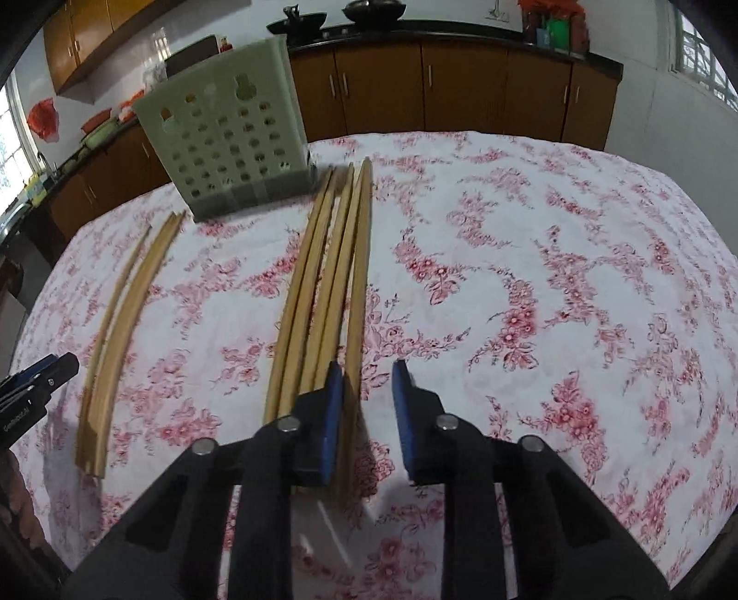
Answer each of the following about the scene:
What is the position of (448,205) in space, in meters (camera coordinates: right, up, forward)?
(0.062, 0.073, 0.203)

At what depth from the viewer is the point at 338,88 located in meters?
0.999

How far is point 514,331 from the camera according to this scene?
5.27 inches

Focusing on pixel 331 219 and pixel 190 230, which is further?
pixel 190 230

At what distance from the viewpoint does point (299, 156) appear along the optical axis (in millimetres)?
205

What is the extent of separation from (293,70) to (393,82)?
17.52 inches

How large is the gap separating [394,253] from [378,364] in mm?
75

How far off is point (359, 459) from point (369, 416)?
2.0 centimetres

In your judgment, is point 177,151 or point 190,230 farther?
point 190,230

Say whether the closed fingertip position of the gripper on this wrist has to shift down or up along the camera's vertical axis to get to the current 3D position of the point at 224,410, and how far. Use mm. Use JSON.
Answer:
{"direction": "down", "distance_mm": 20}

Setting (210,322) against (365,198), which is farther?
(365,198)

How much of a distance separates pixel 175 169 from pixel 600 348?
338mm

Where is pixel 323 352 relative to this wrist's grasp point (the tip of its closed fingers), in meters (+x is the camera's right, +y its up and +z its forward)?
(-0.023, 0.011, 0.007)

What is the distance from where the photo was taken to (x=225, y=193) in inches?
8.57

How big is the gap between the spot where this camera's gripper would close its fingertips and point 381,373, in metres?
0.006

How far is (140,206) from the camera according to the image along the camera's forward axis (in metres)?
0.303

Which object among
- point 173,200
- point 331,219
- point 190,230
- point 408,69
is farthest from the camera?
point 408,69

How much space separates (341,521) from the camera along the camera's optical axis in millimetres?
91

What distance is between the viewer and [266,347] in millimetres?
145

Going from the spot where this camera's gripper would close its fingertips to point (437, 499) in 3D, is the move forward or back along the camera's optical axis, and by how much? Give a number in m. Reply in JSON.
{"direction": "back", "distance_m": 0.037}

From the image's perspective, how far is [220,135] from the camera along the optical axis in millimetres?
173

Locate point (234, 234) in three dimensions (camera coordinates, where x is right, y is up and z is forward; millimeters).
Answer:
(-109, 55, 212)

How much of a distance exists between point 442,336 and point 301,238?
12.1 centimetres

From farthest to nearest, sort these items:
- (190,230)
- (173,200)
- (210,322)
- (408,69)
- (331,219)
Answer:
(408,69)
(173,200)
(190,230)
(331,219)
(210,322)

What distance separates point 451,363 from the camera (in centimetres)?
12.9

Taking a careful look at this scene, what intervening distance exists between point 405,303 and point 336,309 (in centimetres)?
3.7

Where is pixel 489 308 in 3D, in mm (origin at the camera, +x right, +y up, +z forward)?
(66, -4, 144)
